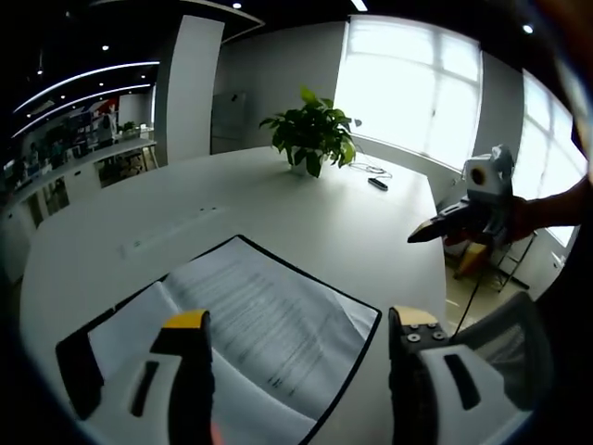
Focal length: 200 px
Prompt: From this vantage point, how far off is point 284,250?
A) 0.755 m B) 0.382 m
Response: B) 0.382 m

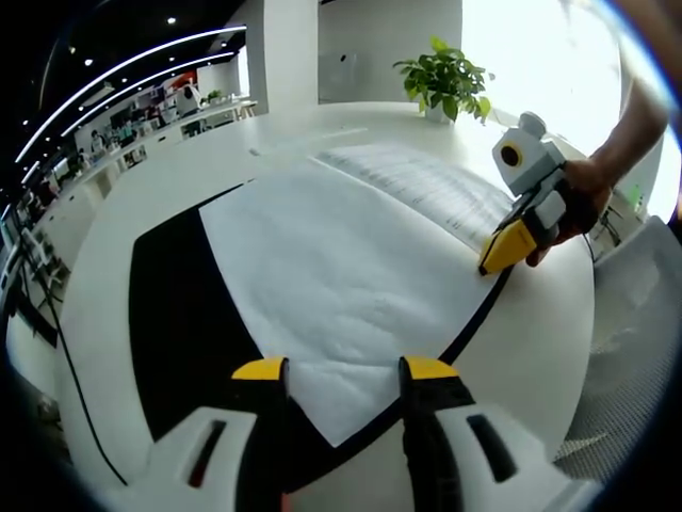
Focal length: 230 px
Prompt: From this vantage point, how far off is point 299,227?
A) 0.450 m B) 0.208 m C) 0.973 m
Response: B) 0.208 m

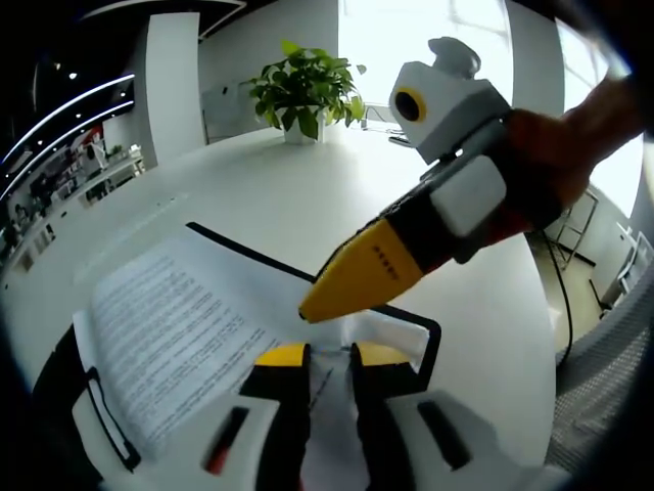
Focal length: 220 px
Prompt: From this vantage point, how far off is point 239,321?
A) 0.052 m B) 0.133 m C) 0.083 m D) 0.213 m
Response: B) 0.133 m

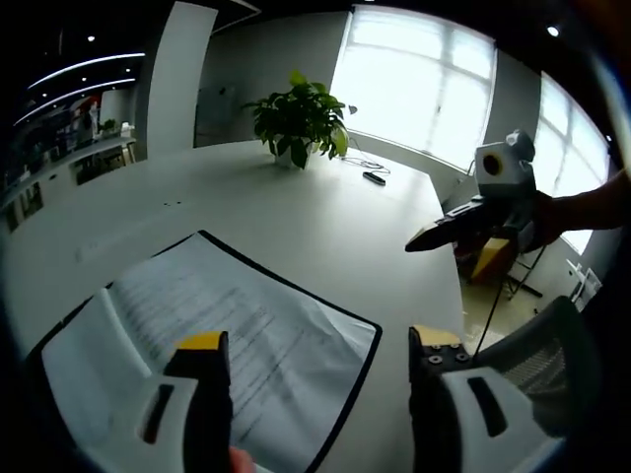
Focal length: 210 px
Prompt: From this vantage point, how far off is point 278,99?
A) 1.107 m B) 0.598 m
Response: B) 0.598 m

